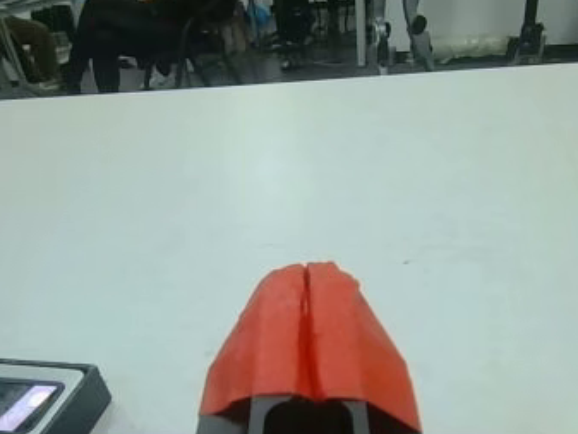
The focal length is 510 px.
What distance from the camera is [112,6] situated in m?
2.485

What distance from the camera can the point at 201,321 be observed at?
0.264m

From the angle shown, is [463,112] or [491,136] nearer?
[491,136]

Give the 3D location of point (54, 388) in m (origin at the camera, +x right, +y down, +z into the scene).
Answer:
(-0.095, 0.069, 0.200)

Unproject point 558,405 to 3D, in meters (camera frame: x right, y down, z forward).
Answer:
(0.102, 0.070, 0.182)

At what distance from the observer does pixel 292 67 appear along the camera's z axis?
11.554ft

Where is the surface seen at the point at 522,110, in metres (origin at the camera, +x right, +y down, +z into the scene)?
(0.216, -0.096, 0.497)

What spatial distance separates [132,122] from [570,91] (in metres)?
0.471

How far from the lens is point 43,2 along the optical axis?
272.4cm

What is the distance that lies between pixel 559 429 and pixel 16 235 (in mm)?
380

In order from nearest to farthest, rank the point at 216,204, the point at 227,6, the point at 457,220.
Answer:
the point at 457,220 → the point at 216,204 → the point at 227,6

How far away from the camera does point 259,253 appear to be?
0.322m

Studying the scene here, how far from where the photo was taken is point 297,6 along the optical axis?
373.1 centimetres

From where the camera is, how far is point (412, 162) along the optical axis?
0.419m

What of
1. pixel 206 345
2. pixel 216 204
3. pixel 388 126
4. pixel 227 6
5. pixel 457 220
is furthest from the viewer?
pixel 227 6

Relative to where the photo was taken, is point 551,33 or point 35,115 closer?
point 35,115

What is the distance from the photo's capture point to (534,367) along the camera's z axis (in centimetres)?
20.2

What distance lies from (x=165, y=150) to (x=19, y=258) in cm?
20.6

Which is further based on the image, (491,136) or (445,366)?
(491,136)

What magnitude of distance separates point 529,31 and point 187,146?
3127 mm

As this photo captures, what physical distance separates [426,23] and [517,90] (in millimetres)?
2765

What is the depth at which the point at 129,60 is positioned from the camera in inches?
106.25

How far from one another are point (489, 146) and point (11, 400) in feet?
1.249
